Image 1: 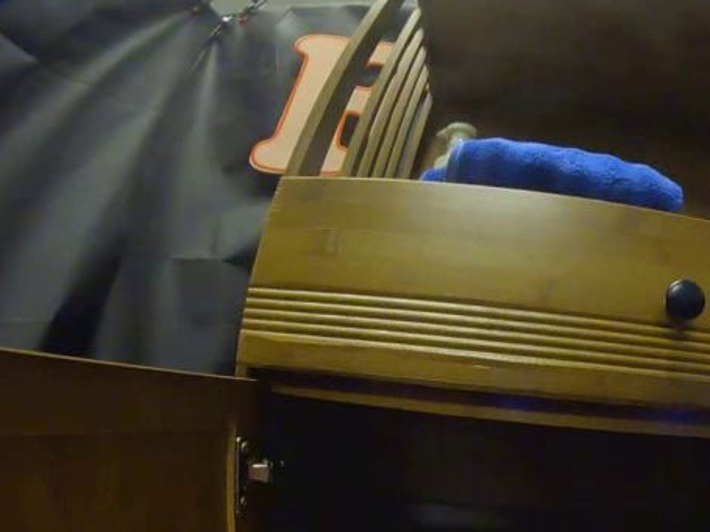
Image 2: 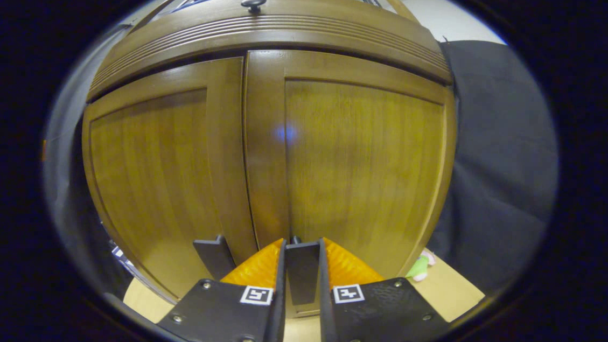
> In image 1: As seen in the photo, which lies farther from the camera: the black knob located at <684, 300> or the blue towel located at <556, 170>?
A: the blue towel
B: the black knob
A: the blue towel
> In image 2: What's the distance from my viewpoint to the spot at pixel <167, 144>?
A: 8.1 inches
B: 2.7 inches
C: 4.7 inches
C: 4.7 inches
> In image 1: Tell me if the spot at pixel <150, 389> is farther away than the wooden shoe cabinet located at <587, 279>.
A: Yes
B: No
B: No
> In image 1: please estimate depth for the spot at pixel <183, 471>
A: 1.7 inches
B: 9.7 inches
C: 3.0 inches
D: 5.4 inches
B: 9.7 inches
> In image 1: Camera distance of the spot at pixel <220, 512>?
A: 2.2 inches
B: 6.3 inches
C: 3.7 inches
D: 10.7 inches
D: 10.7 inches
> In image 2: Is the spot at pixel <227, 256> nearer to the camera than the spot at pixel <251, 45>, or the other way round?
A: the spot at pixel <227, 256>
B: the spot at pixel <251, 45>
B: the spot at pixel <251, 45>
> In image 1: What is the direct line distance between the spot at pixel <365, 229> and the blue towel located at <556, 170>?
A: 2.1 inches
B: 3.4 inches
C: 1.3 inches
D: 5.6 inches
D: 5.6 inches
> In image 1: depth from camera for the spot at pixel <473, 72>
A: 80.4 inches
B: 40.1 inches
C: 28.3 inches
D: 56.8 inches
C: 28.3 inches
